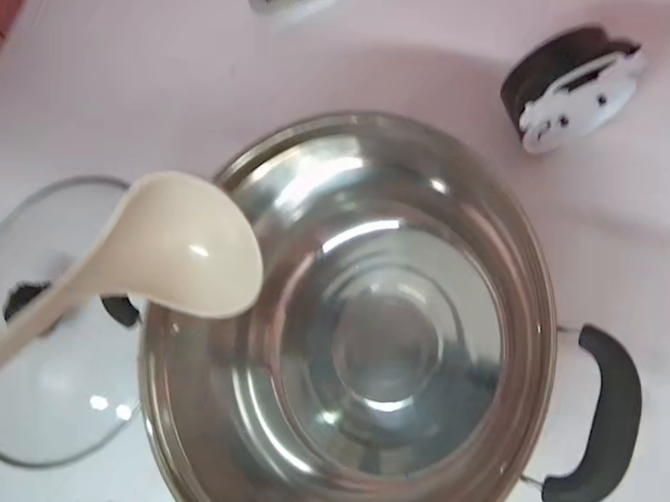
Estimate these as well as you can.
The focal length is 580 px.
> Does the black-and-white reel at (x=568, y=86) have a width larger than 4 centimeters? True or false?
True.
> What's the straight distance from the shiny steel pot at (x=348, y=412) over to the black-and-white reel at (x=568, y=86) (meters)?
Roughly 0.279 meters in a straight line.
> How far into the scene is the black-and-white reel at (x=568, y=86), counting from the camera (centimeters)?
It's roughly 37.7 centimeters from the lens.
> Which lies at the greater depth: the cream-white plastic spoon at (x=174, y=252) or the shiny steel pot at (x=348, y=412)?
The more distant is the shiny steel pot.
